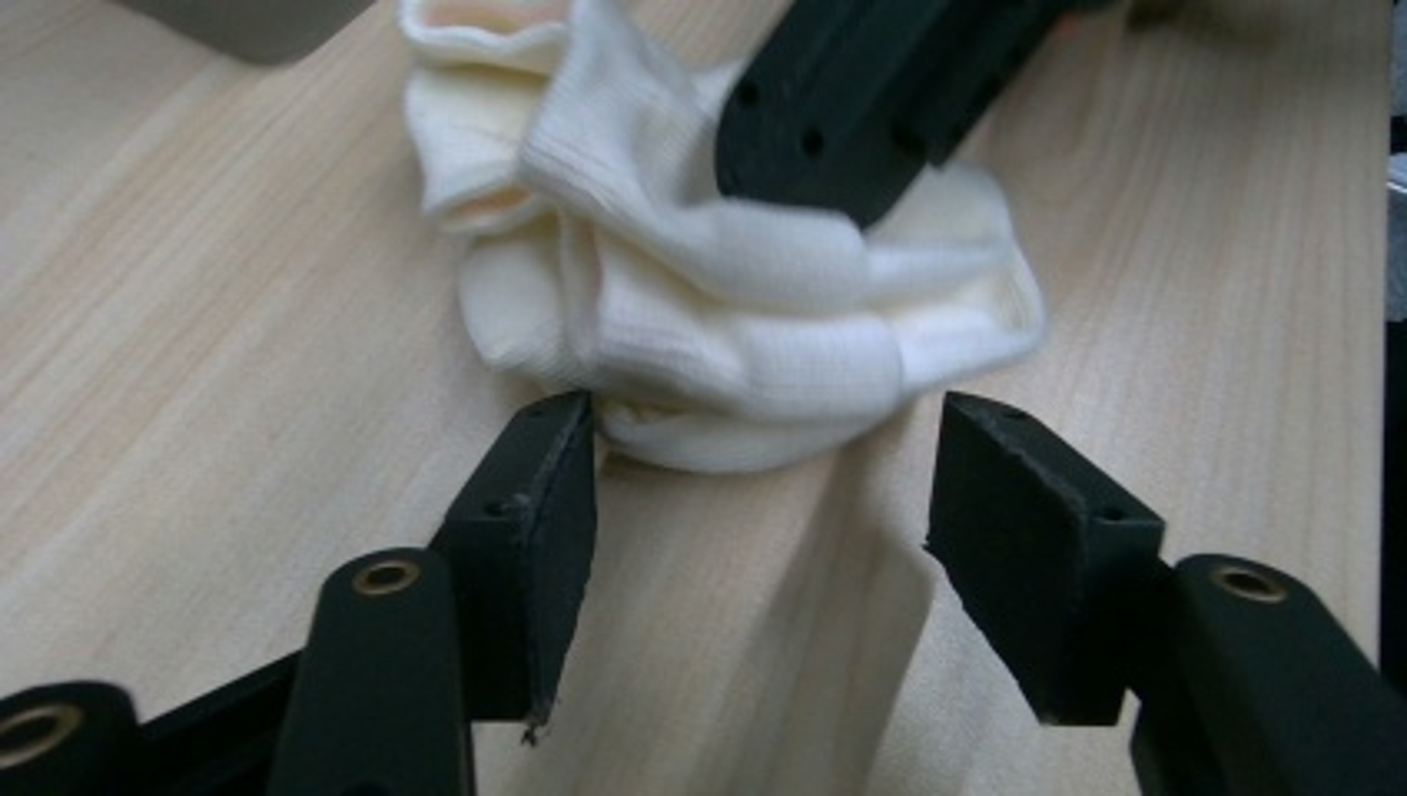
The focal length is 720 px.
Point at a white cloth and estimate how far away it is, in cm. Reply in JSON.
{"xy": [754, 323], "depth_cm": 8.5}
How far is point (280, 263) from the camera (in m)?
0.124
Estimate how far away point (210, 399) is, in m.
0.113
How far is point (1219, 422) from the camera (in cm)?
12.8
